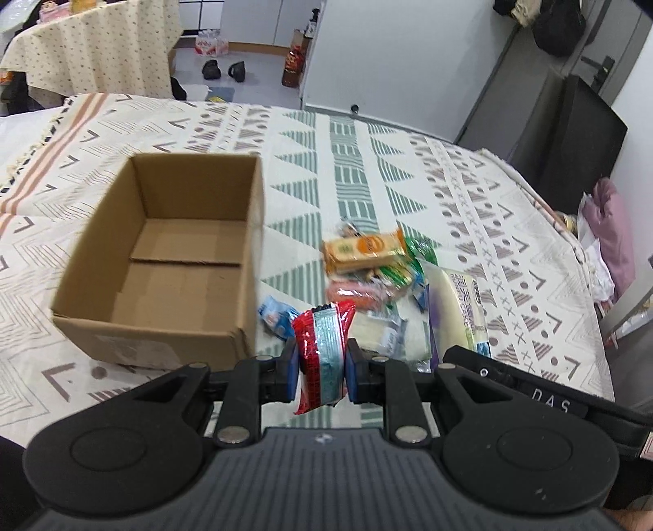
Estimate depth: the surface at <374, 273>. around 13.6 inches
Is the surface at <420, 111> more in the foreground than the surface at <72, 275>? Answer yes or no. no
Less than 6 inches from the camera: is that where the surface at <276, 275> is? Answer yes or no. no
